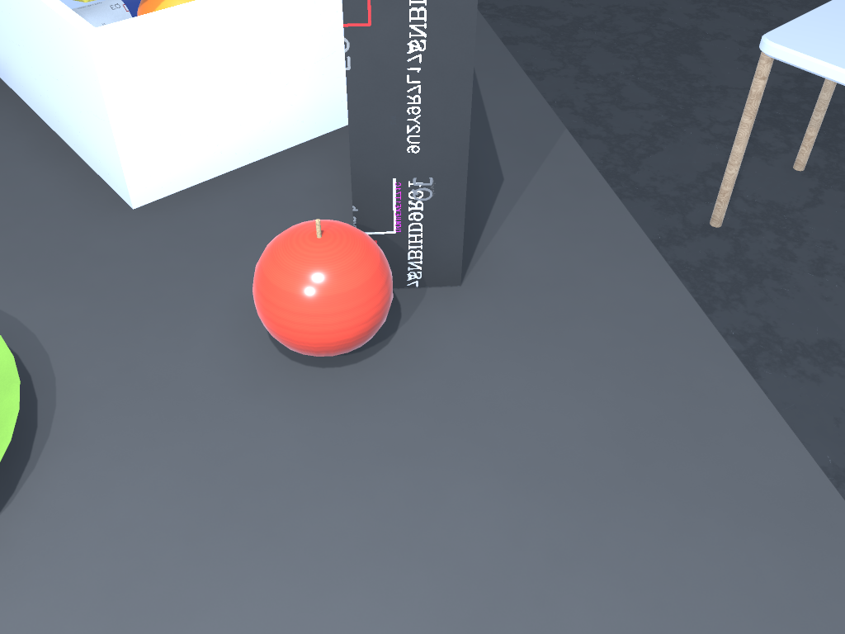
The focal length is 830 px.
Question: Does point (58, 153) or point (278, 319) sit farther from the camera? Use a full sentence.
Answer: Of point (58, 153) and point (278, 319), the one with the larger depth is point (58, 153).

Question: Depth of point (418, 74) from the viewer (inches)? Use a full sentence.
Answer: Point (418, 74) is at a depth of 16.2 in.

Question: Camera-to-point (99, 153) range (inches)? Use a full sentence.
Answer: From the viewpoint of this photo, point (99, 153) is 22.2 in away.

